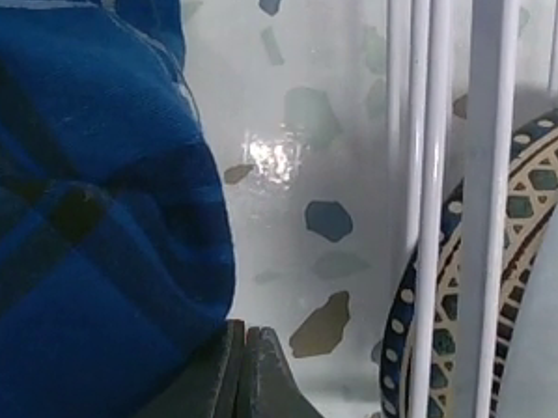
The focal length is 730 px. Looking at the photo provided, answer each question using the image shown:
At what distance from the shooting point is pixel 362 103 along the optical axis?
205mm

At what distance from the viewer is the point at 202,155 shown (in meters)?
0.126

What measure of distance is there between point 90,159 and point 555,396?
3.73 inches

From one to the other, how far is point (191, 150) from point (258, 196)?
88 millimetres

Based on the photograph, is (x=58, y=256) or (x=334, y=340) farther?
(x=334, y=340)

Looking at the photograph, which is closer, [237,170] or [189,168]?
[189,168]

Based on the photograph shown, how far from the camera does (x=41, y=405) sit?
10.6cm

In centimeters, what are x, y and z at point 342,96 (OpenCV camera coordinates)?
(1.8, -3.2, 20.4)

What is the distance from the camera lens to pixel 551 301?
0.449 feet

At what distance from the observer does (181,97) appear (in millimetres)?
130

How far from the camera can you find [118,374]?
110 millimetres

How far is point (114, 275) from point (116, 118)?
28 mm

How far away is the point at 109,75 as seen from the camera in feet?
0.396

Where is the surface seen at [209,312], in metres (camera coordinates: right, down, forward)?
(-0.012, 0.018, 0.124)

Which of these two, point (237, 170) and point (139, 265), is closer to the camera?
point (139, 265)

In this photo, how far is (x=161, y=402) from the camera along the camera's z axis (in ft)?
0.321

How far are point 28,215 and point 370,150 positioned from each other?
0.129 metres

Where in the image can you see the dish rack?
[493,41]
